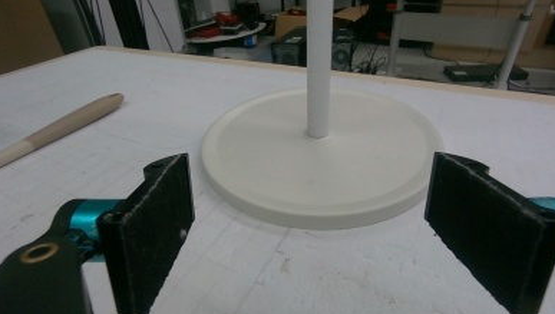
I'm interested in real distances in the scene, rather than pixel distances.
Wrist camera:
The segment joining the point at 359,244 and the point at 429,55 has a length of 253.7 centimetres.
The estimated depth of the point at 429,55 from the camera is 233.0 centimetres.
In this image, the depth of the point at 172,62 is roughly 52.4 centimetres.
